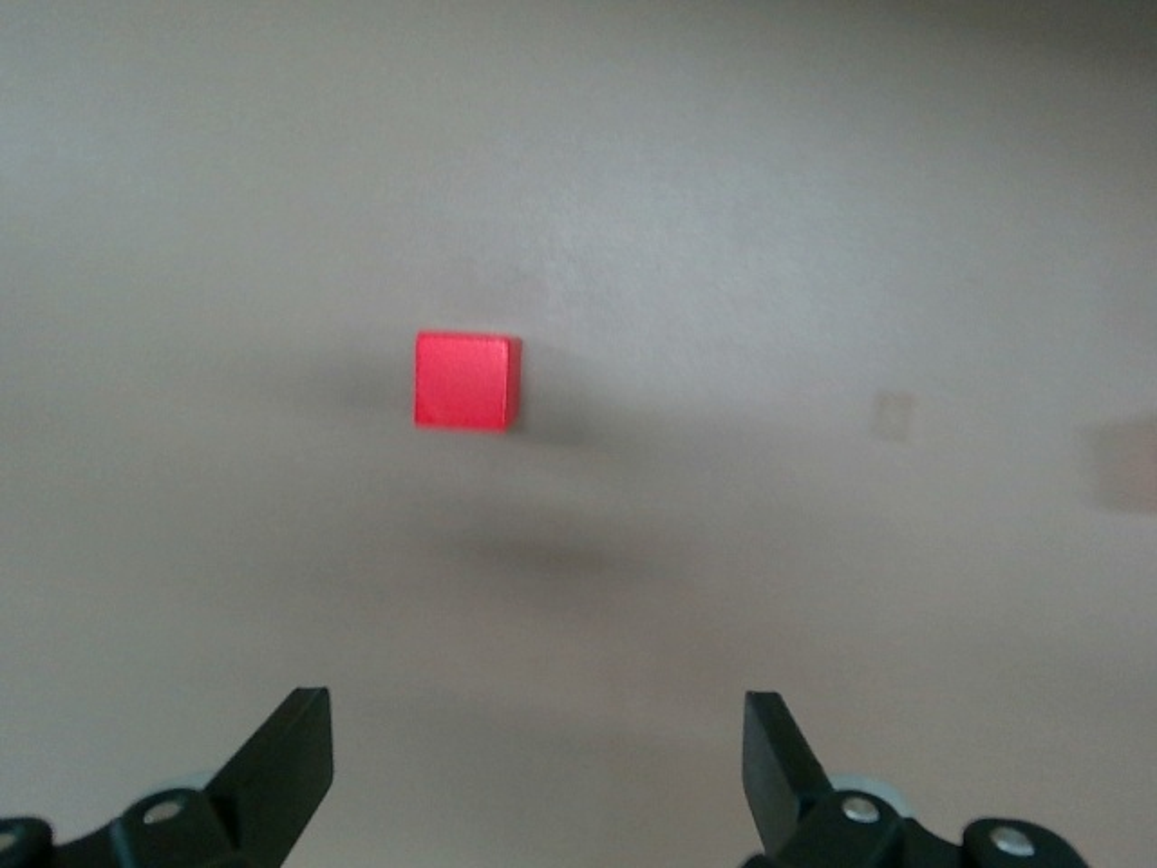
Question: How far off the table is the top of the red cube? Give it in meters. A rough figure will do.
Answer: The top of the red cube is 0.05 m above the table.

